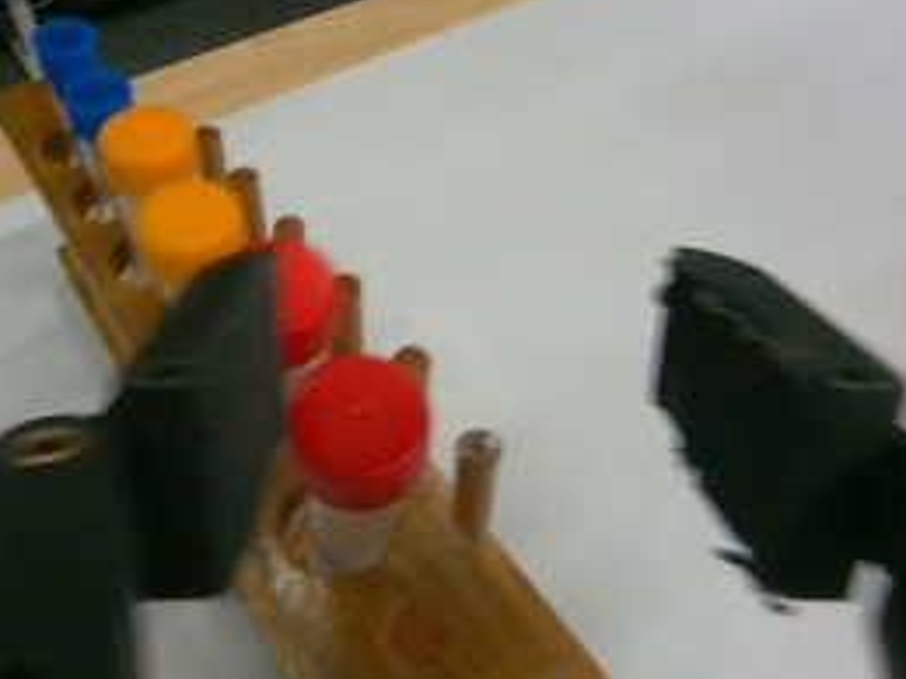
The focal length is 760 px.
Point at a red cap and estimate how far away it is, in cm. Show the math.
Pixel: (358, 407)
Opposite edges: (358, 355), (358, 509)
Size in the image = 509 - 355 = 154 px
Actual size: about 3.0 cm
Depth = focal length * actual size / size in the image = 760 * 3.0 / 154 = 14.8 cm
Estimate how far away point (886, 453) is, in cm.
7.0
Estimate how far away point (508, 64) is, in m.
0.425
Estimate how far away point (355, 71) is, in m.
0.420
